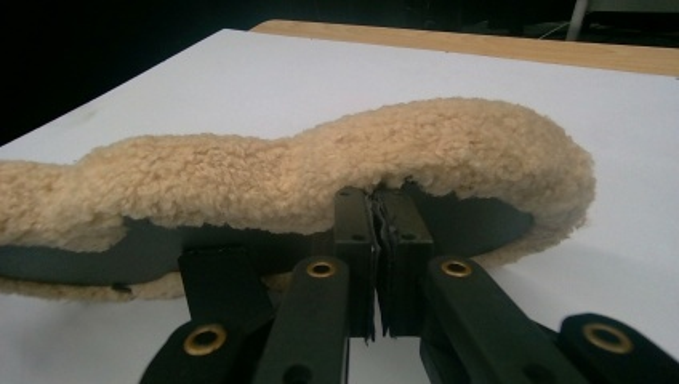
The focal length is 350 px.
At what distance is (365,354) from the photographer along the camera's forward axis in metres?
0.176

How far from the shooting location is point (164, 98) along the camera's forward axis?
426 millimetres

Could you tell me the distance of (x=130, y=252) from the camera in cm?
16.4

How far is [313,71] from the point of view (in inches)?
16.41

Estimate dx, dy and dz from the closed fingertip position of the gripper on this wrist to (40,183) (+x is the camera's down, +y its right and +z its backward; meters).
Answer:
(-0.009, -0.111, -0.006)

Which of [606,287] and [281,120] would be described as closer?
[606,287]

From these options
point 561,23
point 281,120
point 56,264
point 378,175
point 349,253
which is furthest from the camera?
point 561,23

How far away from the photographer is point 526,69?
347 mm

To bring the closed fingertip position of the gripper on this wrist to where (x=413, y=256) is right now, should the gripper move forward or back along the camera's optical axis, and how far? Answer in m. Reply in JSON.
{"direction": "back", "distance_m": 0.037}

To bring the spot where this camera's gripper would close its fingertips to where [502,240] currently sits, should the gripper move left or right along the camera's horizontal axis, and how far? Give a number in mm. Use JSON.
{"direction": "right", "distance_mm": 67}

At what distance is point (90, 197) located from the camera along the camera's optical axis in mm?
107

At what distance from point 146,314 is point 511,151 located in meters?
0.221

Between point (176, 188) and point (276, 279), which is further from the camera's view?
point (276, 279)

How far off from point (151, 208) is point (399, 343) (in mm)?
135

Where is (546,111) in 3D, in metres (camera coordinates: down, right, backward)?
(-0.069, 0.177, -0.295)

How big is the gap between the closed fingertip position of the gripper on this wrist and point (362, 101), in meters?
0.256

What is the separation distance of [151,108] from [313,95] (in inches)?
7.84

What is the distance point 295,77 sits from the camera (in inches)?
16.14

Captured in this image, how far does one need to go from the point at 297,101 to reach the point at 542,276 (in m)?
0.276

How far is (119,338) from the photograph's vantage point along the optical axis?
0.670 feet

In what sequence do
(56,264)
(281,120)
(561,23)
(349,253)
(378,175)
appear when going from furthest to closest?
(561,23) → (281,120) → (56,264) → (378,175) → (349,253)

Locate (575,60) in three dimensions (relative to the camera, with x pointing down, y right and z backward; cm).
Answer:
(-13.7, 24.6, -35.9)

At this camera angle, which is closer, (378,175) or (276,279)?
(378,175)

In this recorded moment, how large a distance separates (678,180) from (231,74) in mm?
443

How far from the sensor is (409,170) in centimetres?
10.2

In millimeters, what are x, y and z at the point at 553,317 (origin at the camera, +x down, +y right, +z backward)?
(64, 109, -175)

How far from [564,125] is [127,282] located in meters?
0.328
